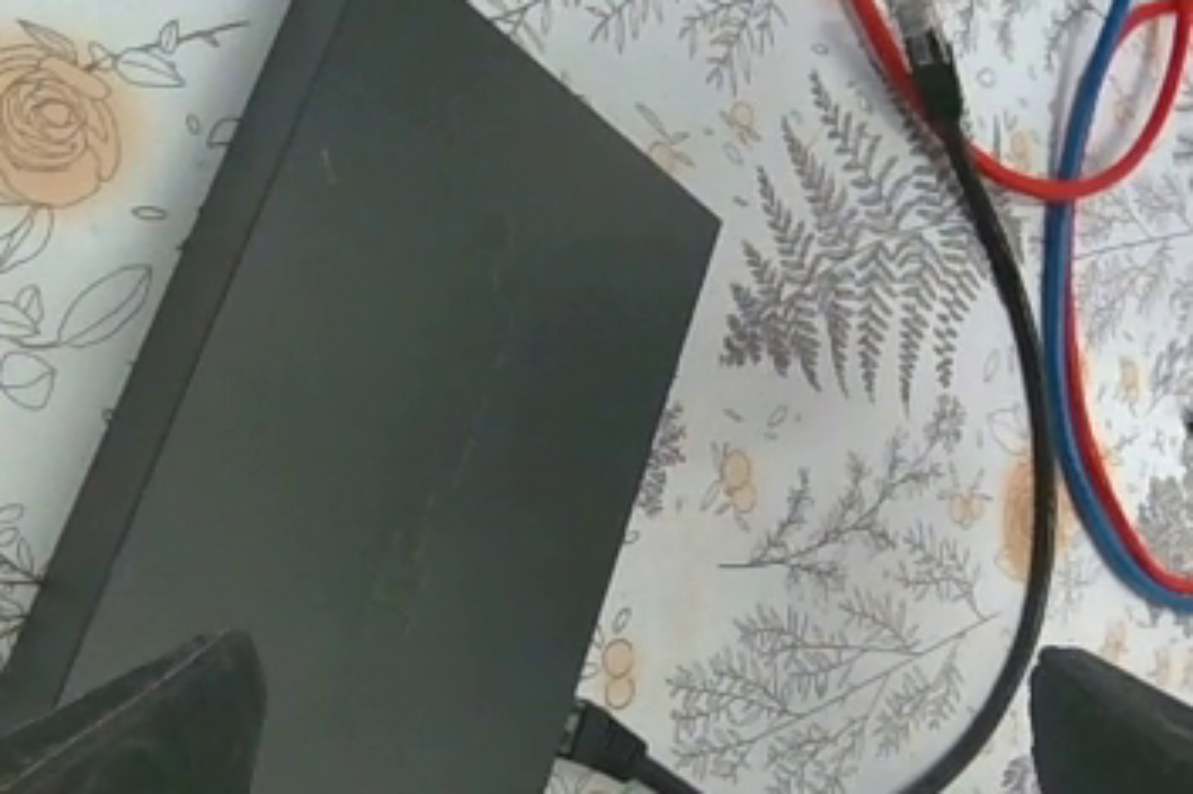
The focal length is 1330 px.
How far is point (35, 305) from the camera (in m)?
0.22
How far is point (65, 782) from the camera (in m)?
0.10
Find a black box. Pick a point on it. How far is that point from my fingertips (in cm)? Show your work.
Where the fingertips would meet: pixel (640, 676), depth ~ 14.9 cm
Black box: pixel (376, 451), depth ~ 23.4 cm
Forward = object depth - fingertip depth = 23.4 - 14.9 = 8.5 cm
Right of the fingertips ~ -4.7 cm
Down from the fingertips ~ -2.9 cm
Straight-line distance = sqrt(forward**2 + right**2 + down**2) = sqrt(8.5**2 + (-4.7)**2 + (-2.9)**2) = 10.1 cm
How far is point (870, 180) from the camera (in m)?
0.38
